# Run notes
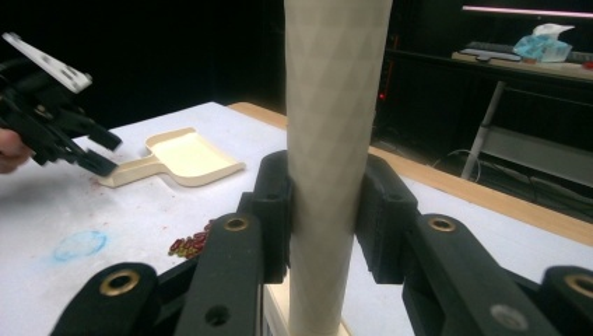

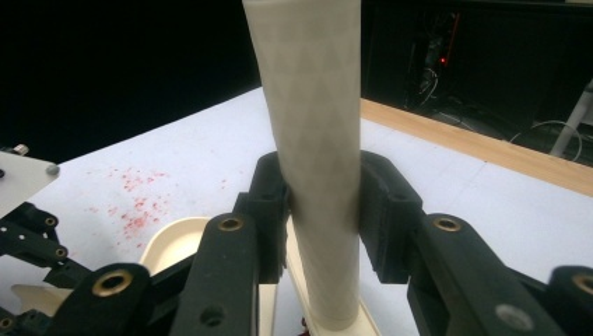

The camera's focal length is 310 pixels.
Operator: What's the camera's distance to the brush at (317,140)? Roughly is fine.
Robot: 7 cm
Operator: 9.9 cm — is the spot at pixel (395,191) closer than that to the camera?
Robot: yes
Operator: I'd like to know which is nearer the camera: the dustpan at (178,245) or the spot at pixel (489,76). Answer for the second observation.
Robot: the dustpan at (178,245)
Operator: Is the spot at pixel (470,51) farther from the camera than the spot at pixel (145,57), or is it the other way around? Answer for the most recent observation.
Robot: the spot at pixel (470,51)
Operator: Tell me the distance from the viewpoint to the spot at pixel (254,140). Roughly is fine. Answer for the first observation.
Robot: 57 cm
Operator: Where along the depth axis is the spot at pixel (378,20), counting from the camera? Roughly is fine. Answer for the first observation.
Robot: 6 cm
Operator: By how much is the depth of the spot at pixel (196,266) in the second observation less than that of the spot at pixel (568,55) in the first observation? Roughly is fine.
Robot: 103 cm
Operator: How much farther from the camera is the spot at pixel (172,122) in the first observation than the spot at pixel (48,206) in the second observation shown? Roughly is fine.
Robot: 30 cm
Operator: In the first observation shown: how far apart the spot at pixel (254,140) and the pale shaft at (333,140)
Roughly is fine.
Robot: 51 cm
